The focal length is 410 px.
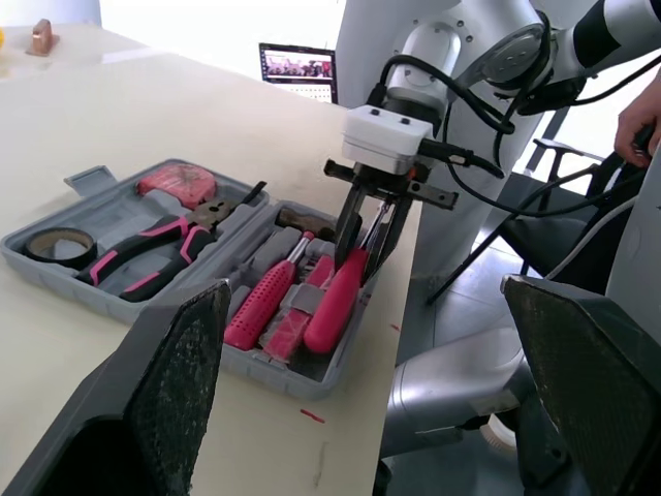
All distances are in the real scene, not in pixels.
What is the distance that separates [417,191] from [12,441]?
0.26 m

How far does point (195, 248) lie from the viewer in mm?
307

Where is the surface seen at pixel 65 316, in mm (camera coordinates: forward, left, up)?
(245, 164, -41)

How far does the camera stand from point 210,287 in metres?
0.09

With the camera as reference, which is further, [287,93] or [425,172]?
[287,93]

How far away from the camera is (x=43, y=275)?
253mm

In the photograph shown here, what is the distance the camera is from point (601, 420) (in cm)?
6.8

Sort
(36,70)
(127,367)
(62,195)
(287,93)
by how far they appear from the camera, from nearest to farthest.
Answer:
(127,367)
(62,195)
(36,70)
(287,93)

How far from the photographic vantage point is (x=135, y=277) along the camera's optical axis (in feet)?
0.90

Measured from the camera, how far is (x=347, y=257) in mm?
308

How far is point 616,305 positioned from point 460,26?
287mm

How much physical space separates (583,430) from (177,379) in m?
0.07

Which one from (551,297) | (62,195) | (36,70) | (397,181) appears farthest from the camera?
(36,70)

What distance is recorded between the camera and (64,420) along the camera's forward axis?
56 millimetres

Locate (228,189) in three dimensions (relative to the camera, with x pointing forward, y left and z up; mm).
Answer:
(399, 103, 59)

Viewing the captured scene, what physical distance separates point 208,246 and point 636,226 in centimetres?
28.5

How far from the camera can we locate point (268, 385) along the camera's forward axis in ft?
0.79

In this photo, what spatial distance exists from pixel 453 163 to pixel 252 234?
6.56 inches

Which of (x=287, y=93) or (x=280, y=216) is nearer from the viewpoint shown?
(x=280, y=216)

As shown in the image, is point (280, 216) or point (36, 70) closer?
point (280, 216)

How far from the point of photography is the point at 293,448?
219mm

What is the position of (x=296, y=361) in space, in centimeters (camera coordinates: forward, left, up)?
(25.2, 2.3, -6.9)

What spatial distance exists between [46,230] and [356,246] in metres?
0.23
